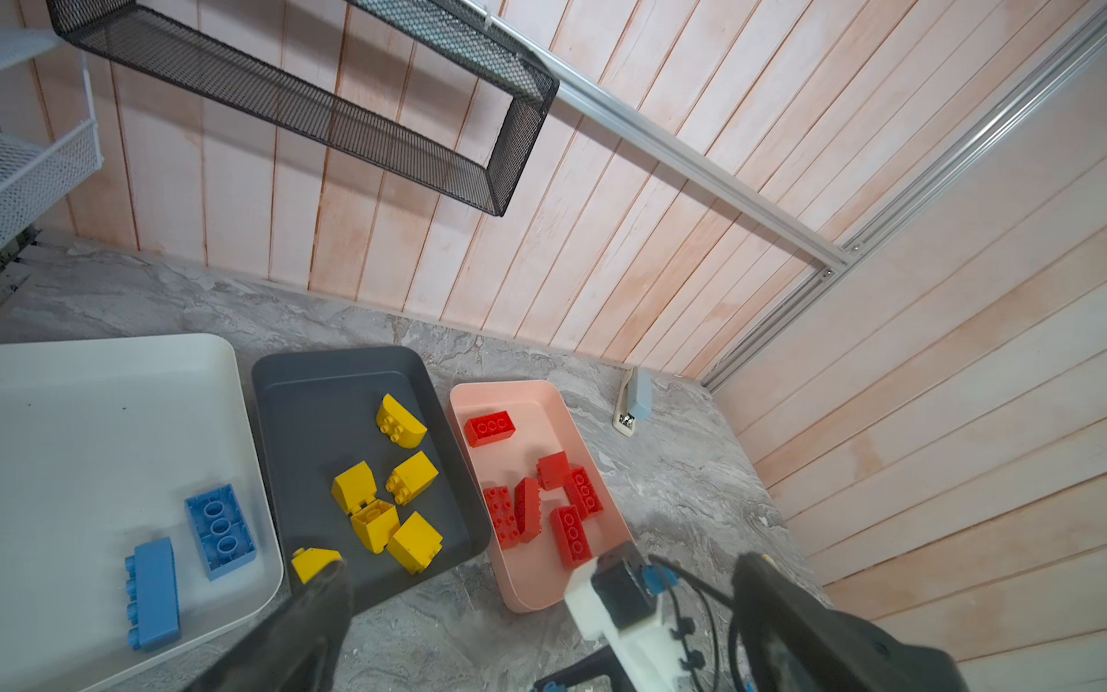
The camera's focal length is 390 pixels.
A card covers exactly one half of the image, left or right. Which half must it be if the dark grey tray at (320, 392) is showing?
Right
Which way should the gripper drift, right or left, to steer clear of the white tray at (124, 426)?
Right
